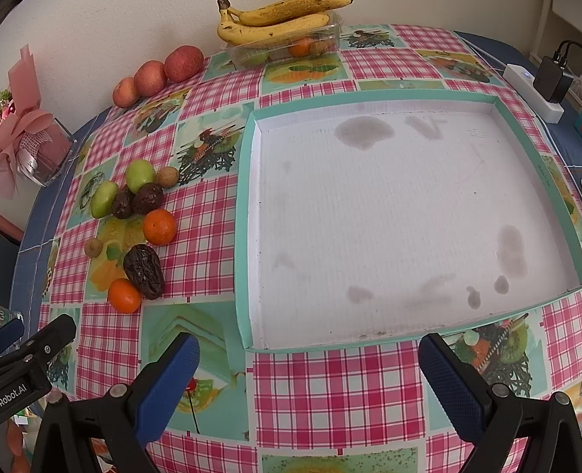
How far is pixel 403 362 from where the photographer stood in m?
0.150

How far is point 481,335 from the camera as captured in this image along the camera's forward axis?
14.1 centimetres

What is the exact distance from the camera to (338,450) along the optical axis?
130mm

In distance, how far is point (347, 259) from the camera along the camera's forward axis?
18.8 cm

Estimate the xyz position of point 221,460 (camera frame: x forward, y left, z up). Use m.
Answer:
(0.140, 0.058, -0.170)

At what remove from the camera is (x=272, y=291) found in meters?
0.192

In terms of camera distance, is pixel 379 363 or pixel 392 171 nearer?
pixel 379 363

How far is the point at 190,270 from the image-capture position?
220 mm

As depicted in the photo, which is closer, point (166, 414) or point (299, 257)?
point (166, 414)

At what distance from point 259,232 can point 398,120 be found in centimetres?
18.2

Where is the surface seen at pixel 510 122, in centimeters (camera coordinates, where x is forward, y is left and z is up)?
(18.6, -23.4, 13.4)

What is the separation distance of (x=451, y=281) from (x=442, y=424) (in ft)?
0.349

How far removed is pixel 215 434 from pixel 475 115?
1.344 feet

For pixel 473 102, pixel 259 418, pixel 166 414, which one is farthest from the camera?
pixel 473 102

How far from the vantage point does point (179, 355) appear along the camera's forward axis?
86 mm

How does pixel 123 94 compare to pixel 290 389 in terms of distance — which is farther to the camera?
pixel 123 94

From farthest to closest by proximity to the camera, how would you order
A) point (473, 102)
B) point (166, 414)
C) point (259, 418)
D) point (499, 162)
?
point (473, 102) > point (499, 162) > point (259, 418) > point (166, 414)

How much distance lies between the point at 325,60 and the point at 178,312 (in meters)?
0.369

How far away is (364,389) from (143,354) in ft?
0.638

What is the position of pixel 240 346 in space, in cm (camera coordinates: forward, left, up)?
(18.1, 3.9, -8.2)

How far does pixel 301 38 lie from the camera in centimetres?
29.3

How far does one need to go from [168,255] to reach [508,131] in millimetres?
384

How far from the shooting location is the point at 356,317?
170mm
